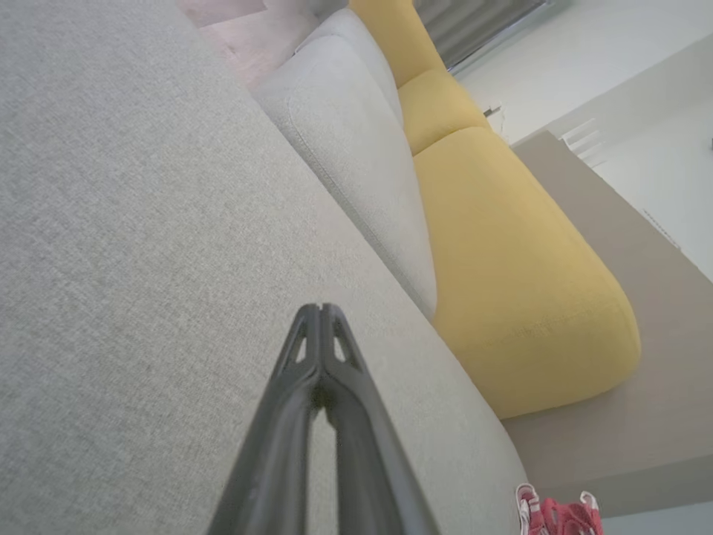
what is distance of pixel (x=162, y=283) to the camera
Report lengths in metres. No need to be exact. The estimated depth of pixel (x=162, y=283) from the camera is 0.17 metres.
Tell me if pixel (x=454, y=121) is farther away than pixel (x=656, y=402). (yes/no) Yes
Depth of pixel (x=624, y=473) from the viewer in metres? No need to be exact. The camera depth at pixel (x=624, y=473) is 0.75 metres.
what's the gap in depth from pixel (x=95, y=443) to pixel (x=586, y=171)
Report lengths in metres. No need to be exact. Pixel (x=586, y=171) is farther from the camera than pixel (x=95, y=443) by 1.33 metres.
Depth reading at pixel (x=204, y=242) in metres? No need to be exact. The distance between the lens and pixel (x=204, y=242) is 0.21 metres.
